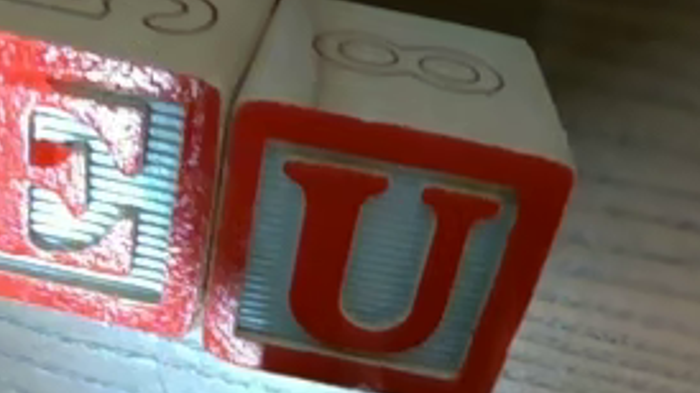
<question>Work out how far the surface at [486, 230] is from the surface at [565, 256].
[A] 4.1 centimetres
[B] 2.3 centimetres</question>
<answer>A</answer>
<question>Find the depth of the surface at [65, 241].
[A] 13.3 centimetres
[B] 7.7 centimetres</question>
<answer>B</answer>
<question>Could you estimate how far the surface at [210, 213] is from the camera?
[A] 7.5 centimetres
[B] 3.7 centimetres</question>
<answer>A</answer>
